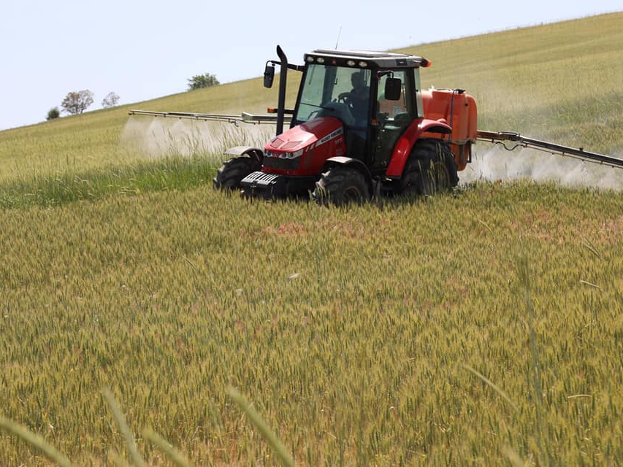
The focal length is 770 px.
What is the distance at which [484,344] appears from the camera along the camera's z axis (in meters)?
5.09

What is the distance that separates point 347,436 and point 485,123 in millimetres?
19012

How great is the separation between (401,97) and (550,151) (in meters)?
2.57

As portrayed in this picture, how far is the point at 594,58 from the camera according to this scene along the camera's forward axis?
114 ft

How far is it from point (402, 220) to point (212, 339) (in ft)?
16.5

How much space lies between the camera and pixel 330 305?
6.31 m

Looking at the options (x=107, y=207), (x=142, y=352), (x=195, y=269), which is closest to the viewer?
(x=142, y=352)

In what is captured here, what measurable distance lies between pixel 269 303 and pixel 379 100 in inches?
203

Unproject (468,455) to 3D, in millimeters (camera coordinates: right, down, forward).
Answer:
(666, 943, 3269)

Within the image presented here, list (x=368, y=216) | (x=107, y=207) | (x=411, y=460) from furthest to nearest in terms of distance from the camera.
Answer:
(x=107, y=207) → (x=368, y=216) → (x=411, y=460)

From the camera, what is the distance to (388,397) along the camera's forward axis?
171 inches

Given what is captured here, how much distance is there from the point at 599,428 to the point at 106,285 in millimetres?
5214

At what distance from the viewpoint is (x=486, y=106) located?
25.5 m

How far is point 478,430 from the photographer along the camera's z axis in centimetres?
373

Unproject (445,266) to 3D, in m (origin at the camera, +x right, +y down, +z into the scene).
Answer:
(1.32, 0.33, 7.57)

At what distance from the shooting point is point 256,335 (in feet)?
18.5

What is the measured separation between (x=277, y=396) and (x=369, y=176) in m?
6.51

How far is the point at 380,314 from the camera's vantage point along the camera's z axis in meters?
6.00

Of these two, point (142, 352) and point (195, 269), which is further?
point (195, 269)

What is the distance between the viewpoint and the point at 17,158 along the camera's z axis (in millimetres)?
20207

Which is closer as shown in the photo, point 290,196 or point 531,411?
point 531,411

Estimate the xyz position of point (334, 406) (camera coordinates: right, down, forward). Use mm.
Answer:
(130, 961, 4280)

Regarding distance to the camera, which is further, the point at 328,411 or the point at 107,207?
the point at 107,207
